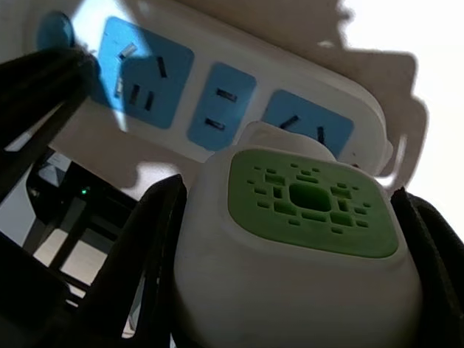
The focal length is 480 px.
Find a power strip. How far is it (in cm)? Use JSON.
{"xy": [196, 80], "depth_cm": 19.9}
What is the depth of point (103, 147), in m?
0.231
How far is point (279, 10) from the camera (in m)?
0.188
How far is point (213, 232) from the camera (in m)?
0.082
